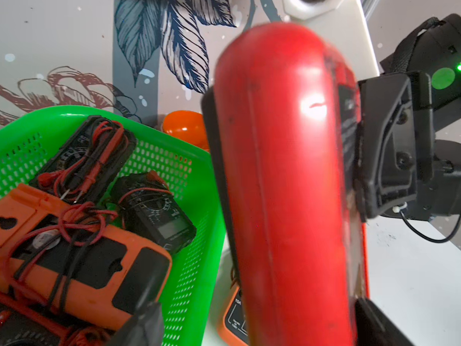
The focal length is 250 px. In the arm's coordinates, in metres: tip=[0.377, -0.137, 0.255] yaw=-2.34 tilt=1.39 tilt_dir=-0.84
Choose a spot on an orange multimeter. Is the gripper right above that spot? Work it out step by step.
Orange multimeter: at (55, 251)
Where the gripper would land: (257, 310)
Offset right in the picture: about -0.138 m
Offset up in the picture: about 0.093 m
Picture right, in the arm's axes = (cos(yaw), sin(yaw)) = (cos(-2.34), sin(-2.34)) = (-0.696, -0.718)
Picture up, in the arm's axes = (-sin(yaw), cos(yaw)) = (0.718, -0.696)
Move = offset right * picture right + offset up * picture up = -0.138 * (-0.696, -0.718) + 0.093 * (0.718, -0.696) = (0.163, 0.034) m
Goal = tip + move = (0.377, -0.137) + (0.163, 0.034) = (0.540, -0.103) m
Length of the move = sqrt(0.163^2 + 0.034^2) = 0.167 m
Lined up (within 0.02 m)? 0.167 >= 0.02, so no
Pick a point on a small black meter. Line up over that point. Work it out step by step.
Small black meter: at (153, 215)
Where the gripper would land: (257, 310)
Offset right in the picture: about -0.076 m
Offset up in the picture: about 0.183 m
Picture right, in the arm's axes = (cos(yaw), sin(yaw)) = (cos(-2.34), sin(-2.34)) = (-0.696, -0.718)
Picture up, in the arm's axes = (-sin(yaw), cos(yaw)) = (0.718, -0.696)
Move = offset right * picture right + offset up * picture up = -0.076 * (-0.696, -0.718) + 0.183 * (0.718, -0.696) = (0.184, -0.073) m
Goal = tip + move = (0.377, -0.137) + (0.184, -0.073) = (0.561, -0.210) m
Length of the move = sqrt(0.184^2 + (-0.073)^2) = 0.198 m
Already lined up (within 0.02 m)? 0.198 >= 0.02, so no
